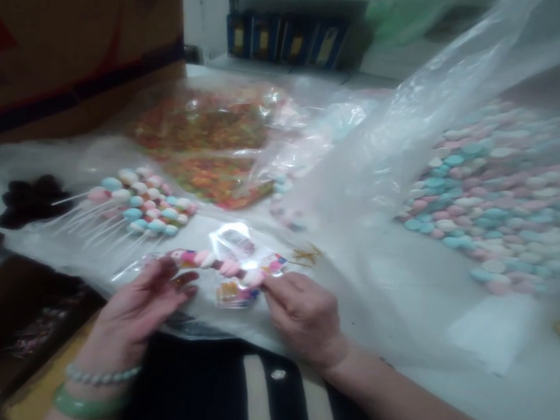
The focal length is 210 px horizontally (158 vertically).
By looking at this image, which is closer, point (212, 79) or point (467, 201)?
point (467, 201)

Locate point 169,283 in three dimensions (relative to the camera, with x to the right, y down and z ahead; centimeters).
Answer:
(-15.9, 14.2, 28.0)

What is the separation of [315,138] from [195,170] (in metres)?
0.279

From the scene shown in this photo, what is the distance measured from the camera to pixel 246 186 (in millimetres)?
431

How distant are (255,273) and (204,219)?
20.2 cm

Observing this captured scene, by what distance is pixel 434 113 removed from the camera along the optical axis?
0.722 ft

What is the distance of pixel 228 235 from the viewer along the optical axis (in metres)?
0.391

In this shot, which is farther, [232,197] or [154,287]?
[232,197]

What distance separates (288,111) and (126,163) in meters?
0.414

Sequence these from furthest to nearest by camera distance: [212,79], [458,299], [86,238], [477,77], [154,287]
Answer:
[212,79]
[458,299]
[86,238]
[154,287]
[477,77]

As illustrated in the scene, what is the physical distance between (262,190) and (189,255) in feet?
0.823

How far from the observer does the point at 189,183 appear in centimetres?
43.7

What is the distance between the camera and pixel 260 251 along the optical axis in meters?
0.378

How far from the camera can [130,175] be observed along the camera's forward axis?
0.337 m

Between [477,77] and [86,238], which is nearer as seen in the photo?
[477,77]

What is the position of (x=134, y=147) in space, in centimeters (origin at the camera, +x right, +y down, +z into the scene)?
(-35.4, -20.3, 45.8)

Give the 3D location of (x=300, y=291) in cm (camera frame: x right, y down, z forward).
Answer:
(2.1, 12.3, 25.0)

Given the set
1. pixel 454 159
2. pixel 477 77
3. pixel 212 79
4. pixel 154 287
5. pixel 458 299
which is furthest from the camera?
pixel 212 79

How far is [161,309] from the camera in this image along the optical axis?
9.65 inches

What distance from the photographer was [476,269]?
451 millimetres

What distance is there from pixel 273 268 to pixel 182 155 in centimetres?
41.7

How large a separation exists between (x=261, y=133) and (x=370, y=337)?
1.935 feet

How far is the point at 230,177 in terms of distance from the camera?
1.508ft
